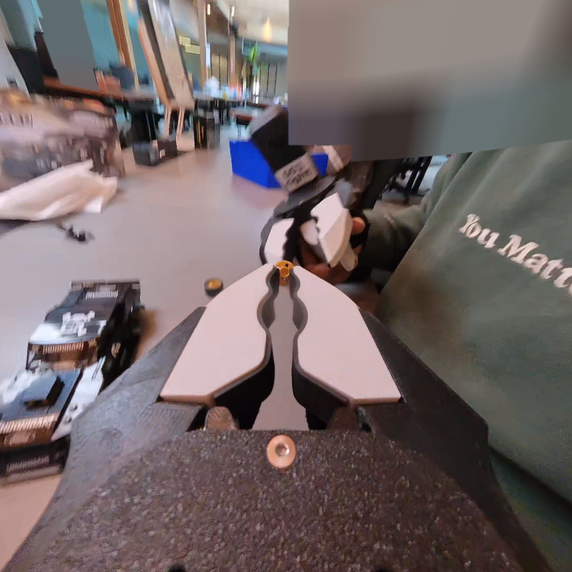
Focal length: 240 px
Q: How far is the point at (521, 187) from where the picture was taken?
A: 19.7 cm
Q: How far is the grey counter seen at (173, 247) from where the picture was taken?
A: 39.1 cm
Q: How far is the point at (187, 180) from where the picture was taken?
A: 67.8 cm
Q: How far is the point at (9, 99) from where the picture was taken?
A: 40.8 cm
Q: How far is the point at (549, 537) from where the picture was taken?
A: 14.5 cm
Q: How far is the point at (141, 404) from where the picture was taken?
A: 6.1 cm
